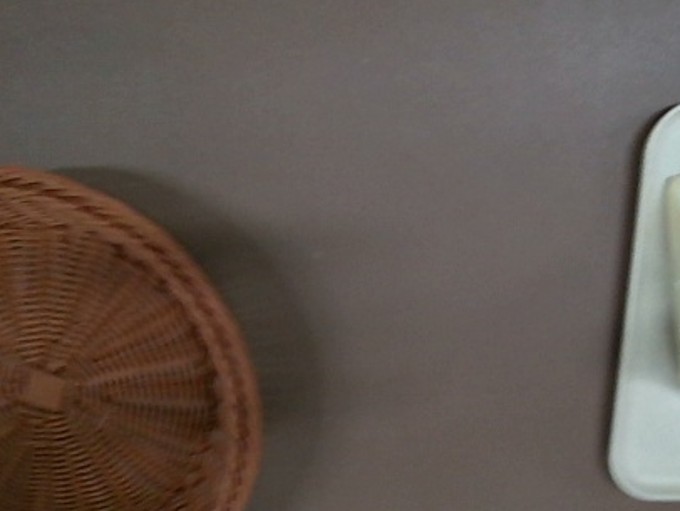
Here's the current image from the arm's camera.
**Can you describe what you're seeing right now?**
A round reddish-brown wicker basket sits on the left of a plain grey-brown surface, with part of a white tray holding a pale object at the right edge.

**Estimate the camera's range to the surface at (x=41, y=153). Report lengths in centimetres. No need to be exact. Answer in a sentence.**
The z-distance from the camera to the surface at (x=41, y=153) is 42 centimetres.

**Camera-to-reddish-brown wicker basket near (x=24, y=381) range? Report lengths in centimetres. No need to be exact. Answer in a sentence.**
From the viewpoint of this photo, the reddish-brown wicker basket near (x=24, y=381) is 44 centimetres away.

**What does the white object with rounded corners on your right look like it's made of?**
Smooth plastic or ceramic

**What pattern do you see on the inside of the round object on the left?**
A woven pattern radiating from the centre

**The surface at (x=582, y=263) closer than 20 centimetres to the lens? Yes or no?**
no

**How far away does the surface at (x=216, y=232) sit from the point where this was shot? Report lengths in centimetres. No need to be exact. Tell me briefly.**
The depth of the surface at (x=216, y=232) is 42 centimetres.

